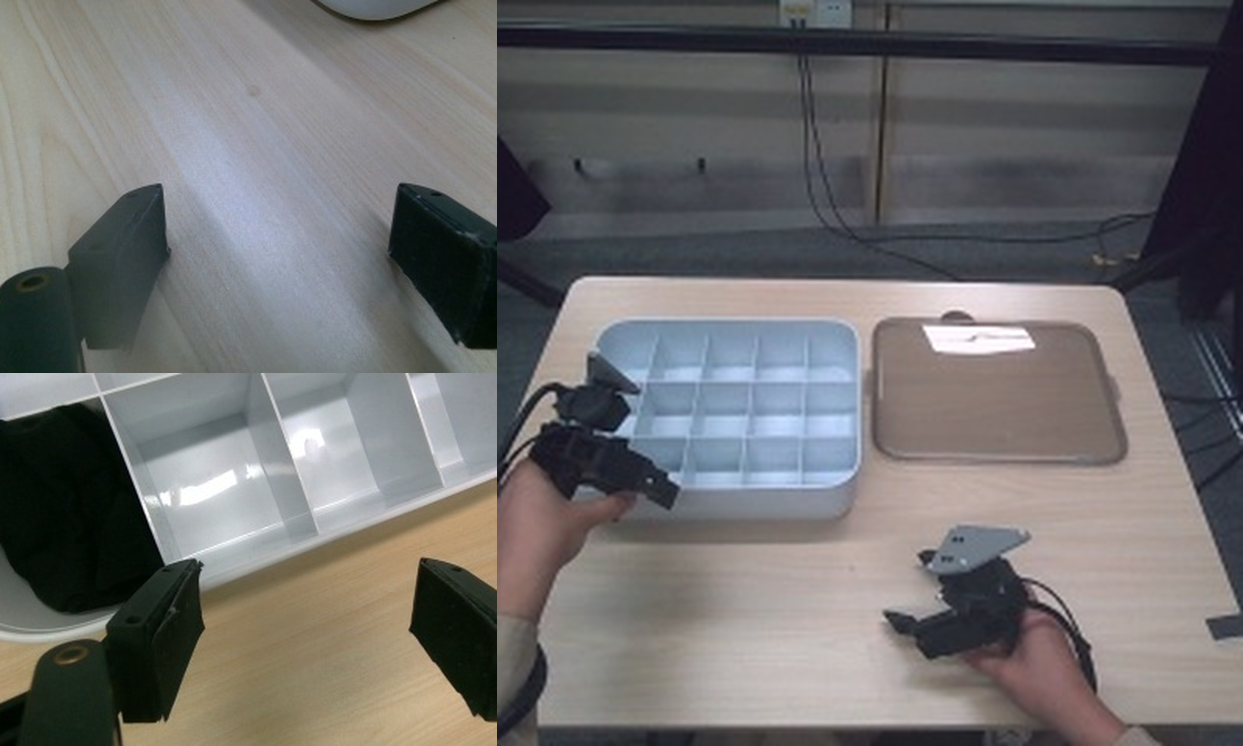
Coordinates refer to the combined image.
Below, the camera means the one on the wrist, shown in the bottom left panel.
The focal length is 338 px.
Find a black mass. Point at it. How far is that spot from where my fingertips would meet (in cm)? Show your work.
Where the fingertips would meet: pixel (304, 581), depth ~ 11.4 cm
Black mass: pixel (47, 513), depth ~ 12.6 cm
Forward = object depth - fingertip depth = 12.6 - 11.4 = 1.2 cm
Right of the fingertips ~ -9.5 cm
Down from the fingertips ~ -2.5 cm
Distance = sqrt(forward**2 + right**2 + down**2) = sqrt(1.2**2 + (-9.5)**2 + (-2.5)**2) = 9.9 cm
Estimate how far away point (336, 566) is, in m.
0.201
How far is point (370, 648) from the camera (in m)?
0.206
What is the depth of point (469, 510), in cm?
21.8
